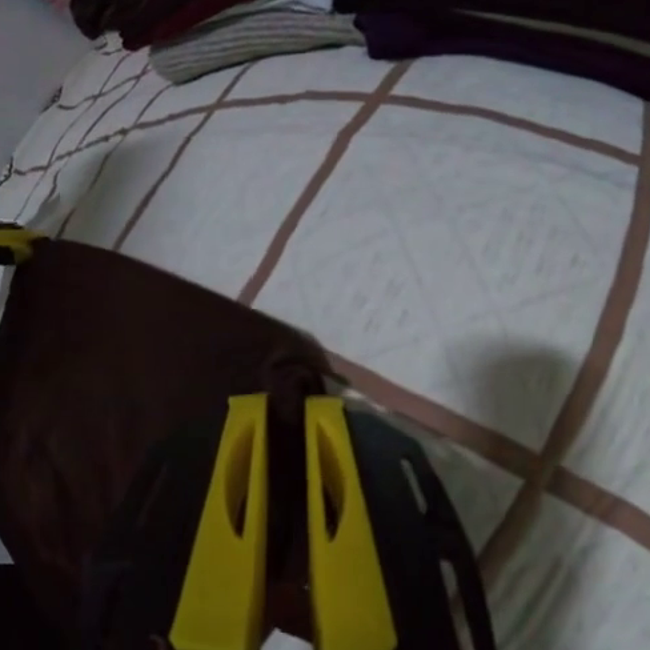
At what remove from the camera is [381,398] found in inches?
9.20

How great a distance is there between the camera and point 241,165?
408 millimetres

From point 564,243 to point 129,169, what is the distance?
1.969ft

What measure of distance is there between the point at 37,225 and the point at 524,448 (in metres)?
0.968

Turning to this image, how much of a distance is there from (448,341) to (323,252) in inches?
4.91

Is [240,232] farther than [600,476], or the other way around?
[240,232]

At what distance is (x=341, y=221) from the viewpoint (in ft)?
1.016

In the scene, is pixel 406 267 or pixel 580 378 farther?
pixel 406 267

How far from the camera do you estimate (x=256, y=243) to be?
1.120 ft

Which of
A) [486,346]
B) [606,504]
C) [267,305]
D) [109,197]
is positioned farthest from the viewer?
[109,197]

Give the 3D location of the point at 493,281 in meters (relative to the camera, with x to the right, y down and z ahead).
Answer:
(0.109, -0.033, 0.238)

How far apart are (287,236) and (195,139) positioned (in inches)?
11.29

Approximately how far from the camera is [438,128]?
315mm

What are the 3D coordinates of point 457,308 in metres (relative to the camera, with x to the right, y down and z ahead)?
(0.085, -0.014, 0.240)

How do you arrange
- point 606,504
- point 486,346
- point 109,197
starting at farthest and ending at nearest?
point 109,197 > point 486,346 > point 606,504

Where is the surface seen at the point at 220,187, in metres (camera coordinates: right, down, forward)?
(-0.111, -0.158, 0.408)

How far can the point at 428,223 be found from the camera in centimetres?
27.6

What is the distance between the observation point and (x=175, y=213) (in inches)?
16.83

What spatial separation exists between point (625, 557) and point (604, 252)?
18.6cm

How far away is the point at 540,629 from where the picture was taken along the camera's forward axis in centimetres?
13.7

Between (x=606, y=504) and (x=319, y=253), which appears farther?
(x=319, y=253)

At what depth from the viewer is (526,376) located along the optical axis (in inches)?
8.05

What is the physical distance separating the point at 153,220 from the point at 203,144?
0.406 feet
